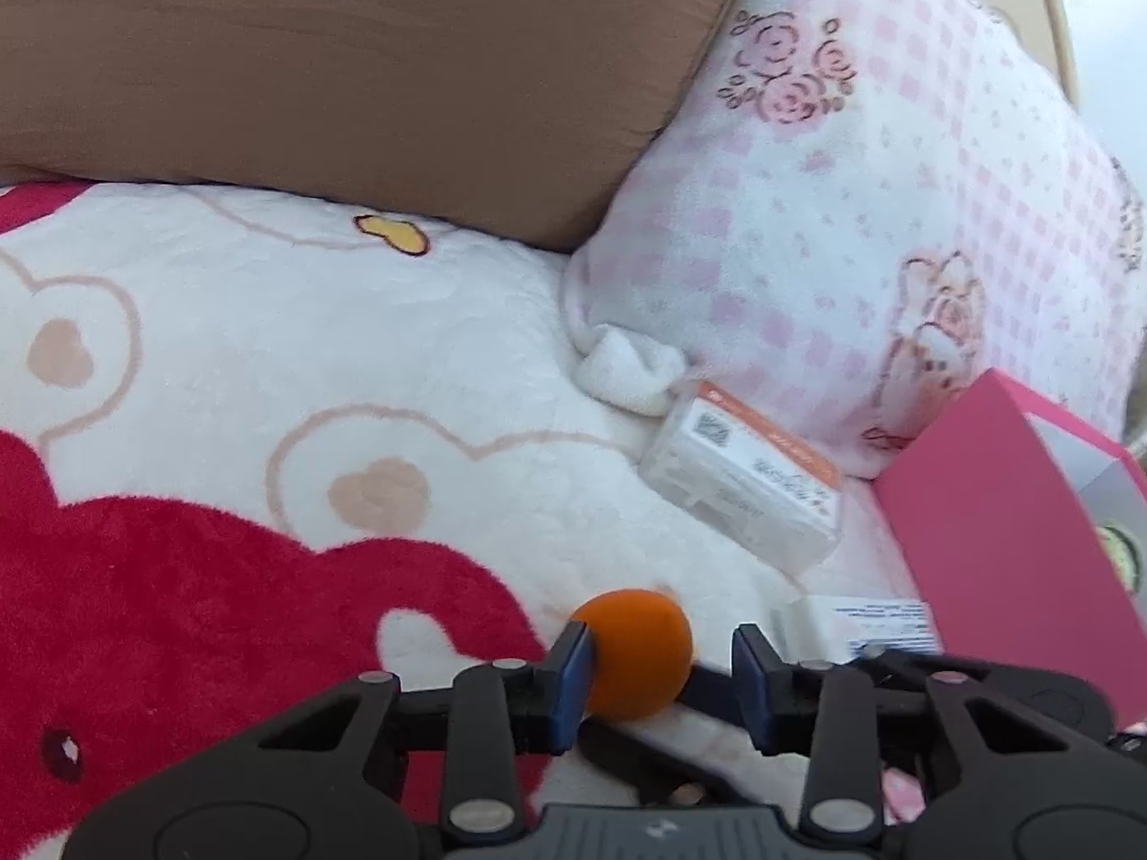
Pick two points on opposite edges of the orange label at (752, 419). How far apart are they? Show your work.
Real size ≈ 8.0 cm
Endpoints: (700, 383), (840, 481)
Size in the image = √((840 − 700)² + (481 − 383)²) = 171 px
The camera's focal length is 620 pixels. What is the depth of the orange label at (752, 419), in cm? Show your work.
Distance = focal length × real size / size in the image = 620 × 8.0 / 171 = 29.0 cm
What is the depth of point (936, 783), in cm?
7.7
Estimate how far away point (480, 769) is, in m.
0.071
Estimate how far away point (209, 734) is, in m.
0.114
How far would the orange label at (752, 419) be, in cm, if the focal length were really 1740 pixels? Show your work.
Distance = focal length × real size / size in the image = 1740 × 8.0 / 171 = 81.4 cm
